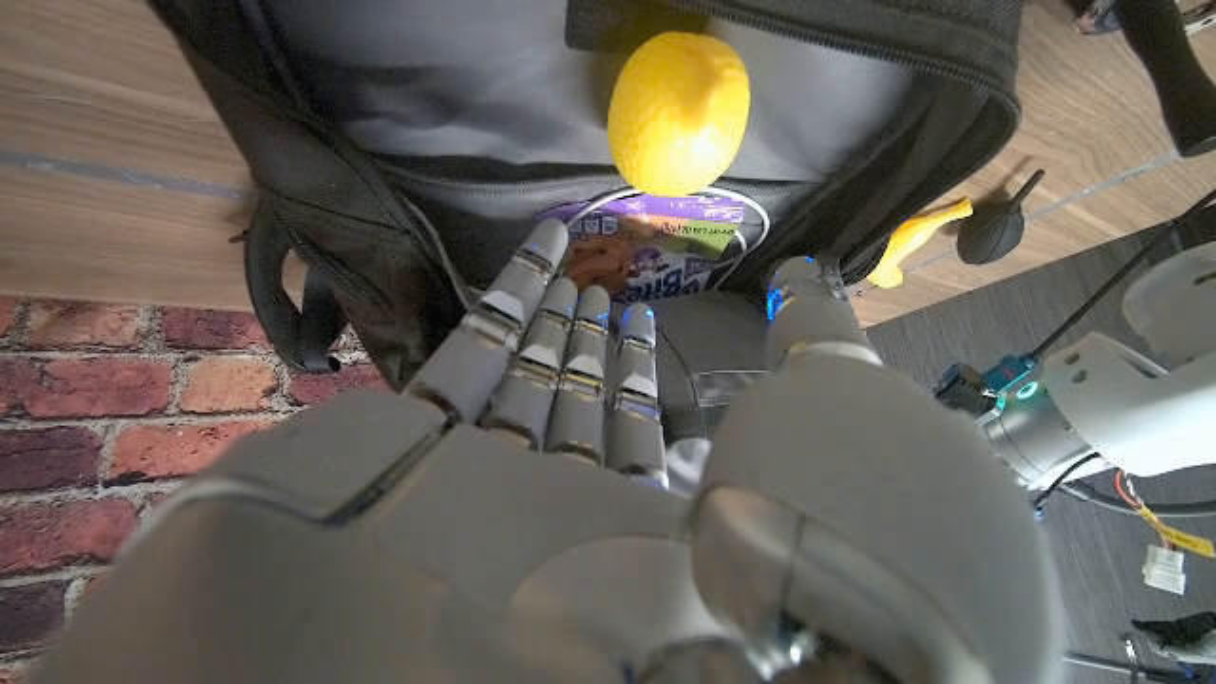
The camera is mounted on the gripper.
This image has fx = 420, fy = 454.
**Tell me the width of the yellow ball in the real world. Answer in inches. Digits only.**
2.1

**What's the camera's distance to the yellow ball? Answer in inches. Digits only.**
6.2

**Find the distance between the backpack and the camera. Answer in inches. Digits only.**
7.6

